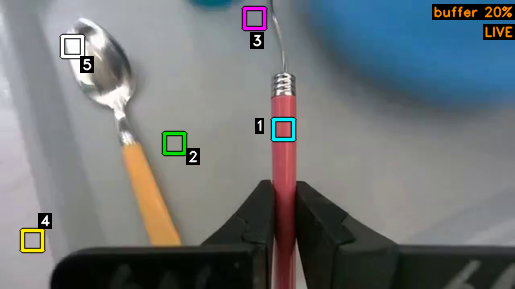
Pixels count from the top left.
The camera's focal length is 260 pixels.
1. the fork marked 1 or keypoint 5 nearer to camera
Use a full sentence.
Between the fork marked 1 and keypoint 5, the one closer to the camera is the fork marked 1.
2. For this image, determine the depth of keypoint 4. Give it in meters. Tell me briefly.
Keypoint 4 has a depth from the camera of 0.178 m.
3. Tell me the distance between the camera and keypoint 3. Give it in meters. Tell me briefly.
Looking through the camera, keypoint 3 is about 0.200 m away.
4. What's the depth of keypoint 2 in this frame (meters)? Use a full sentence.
The estimated depth of keypoint 2 from the camera is 0.186 m.
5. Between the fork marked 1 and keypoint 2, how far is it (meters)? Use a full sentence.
The segment joining keypoint 2 and the fork marked 1 has a length of 0.115 m.
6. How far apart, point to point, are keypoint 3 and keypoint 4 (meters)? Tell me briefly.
From keypoint 3 to keypoint 4 it is 0.225 m.
